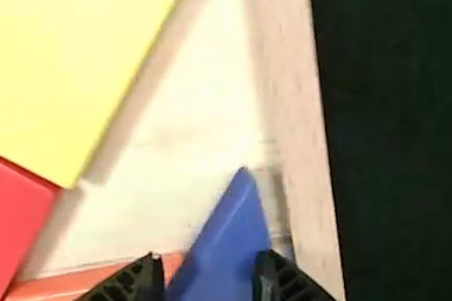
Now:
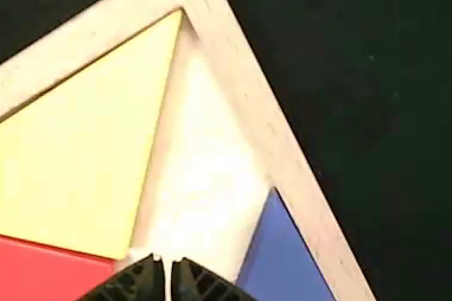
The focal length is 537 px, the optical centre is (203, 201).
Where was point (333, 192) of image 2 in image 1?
[342, 181]
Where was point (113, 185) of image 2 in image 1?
[83, 94]
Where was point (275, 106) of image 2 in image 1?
[311, 55]
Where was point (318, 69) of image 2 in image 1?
[375, 25]
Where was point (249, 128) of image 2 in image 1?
[270, 74]
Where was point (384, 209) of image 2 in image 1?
[392, 216]
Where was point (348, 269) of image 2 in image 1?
[329, 273]
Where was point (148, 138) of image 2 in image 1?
[144, 47]
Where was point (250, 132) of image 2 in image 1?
[270, 79]
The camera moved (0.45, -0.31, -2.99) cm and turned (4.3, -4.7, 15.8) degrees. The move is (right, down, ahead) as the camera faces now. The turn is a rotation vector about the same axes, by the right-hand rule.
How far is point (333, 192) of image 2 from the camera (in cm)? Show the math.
Match in image 1: (342, 181)
Lens distortion: small
With the camera's turn undone = (342, 181) rotated by (-4.3, 4.7, -15.8) degrees = (384, 177)
Disparity in x = 384 − 333 = 51 px
Pixels from centre = 384 − 203 = 181 px
Depth = (focal length × move right − pixels from centre × move ahead) ÷ disparity = (537 × 0.45 − 181 × (-2.99)) ÷ 51 = (241.65 − (-541.19)) ÷ 51 = 782.84 ÷ 51 = 15.3 cm
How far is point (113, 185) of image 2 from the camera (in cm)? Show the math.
Match in image 1: (83, 94)
Lens distortion: small
With the camera's turn undone = (83, 94) rotated by (-4.3, 4.7, -15.8) degrees = (111, 166)
Disparity in y = 166 − 185 = -19 px
Pixels from centre = 166 − 201 = -35 px
Depth = (focal length × move down − pixels from centre × move ahead) ÷ disparity = (537 × (-0.31) − (-35) × (-2.99)) ÷ (-19) = (-166.47 − 104.65) ÷ (-19) = -271.12 ÷ (-19) = 14.3 cm
